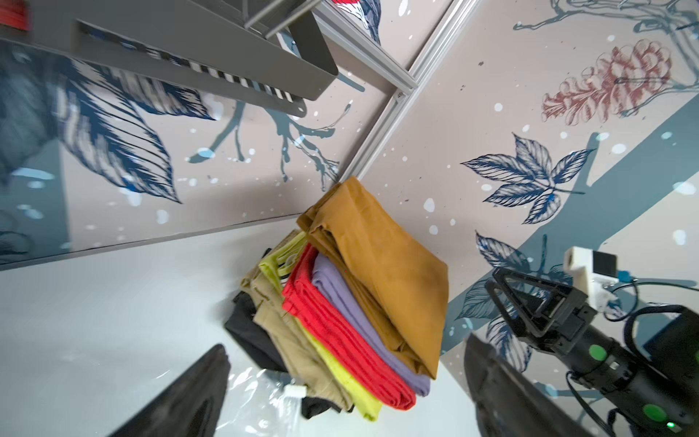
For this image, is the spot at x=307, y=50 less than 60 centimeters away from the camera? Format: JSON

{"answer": true}

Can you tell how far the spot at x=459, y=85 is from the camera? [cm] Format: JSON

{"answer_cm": 56.5}

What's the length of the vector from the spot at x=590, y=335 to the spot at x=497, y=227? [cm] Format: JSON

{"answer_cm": 29.3}

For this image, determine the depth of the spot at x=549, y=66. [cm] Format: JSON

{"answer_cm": 47.1}

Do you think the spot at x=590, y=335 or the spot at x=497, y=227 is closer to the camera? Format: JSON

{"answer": "spot at x=590, y=335"}

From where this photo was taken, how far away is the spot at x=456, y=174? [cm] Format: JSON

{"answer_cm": 59.1}

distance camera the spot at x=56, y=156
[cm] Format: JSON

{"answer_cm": 29.6}

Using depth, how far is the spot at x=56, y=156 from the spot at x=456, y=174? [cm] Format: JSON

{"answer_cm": 68.2}

